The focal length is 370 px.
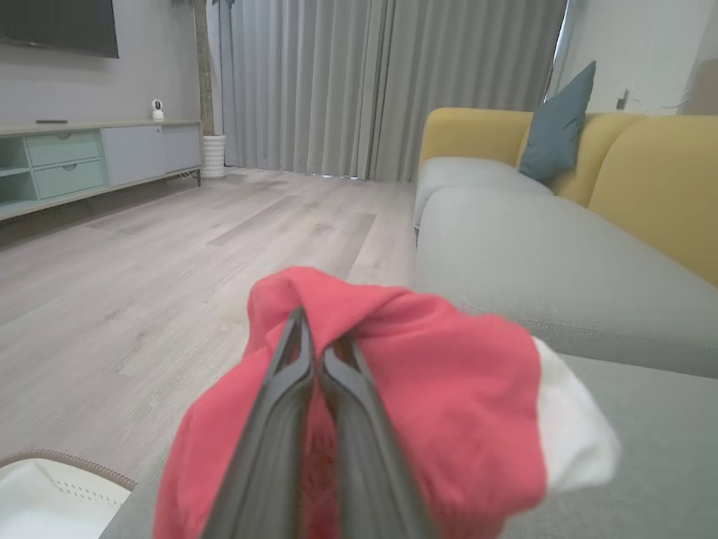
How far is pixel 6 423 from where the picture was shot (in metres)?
0.65

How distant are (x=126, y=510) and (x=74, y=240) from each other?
1846 mm

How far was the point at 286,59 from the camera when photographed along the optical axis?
3503 millimetres

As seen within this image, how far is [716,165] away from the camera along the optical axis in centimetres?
91.4

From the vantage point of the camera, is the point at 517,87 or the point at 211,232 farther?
the point at 517,87

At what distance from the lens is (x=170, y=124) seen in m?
2.42

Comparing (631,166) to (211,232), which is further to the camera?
(211,232)

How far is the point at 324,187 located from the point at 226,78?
5.450ft

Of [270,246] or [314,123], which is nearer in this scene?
[270,246]

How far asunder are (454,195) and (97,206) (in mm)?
2141

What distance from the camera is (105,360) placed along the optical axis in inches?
34.45

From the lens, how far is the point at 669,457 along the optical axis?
304mm

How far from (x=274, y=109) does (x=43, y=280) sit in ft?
9.80

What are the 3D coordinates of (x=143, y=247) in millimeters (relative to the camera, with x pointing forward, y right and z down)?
(1595, -1001, -105)

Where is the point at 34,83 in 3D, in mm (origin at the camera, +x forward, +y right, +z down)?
(1756, -1743, -1014)

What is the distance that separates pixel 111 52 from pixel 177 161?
2.487 ft

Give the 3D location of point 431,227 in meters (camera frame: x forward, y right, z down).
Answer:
(1.166, 0.221, -0.129)

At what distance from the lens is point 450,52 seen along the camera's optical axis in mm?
3329

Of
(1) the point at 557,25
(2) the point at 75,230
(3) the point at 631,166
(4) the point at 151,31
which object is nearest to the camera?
(3) the point at 631,166

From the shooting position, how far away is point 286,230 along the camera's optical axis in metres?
2.01

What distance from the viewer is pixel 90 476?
44.6 centimetres

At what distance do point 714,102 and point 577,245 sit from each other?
3.620 ft

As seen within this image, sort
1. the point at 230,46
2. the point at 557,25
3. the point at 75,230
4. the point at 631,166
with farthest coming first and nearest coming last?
the point at 230,46 → the point at 557,25 → the point at 75,230 → the point at 631,166
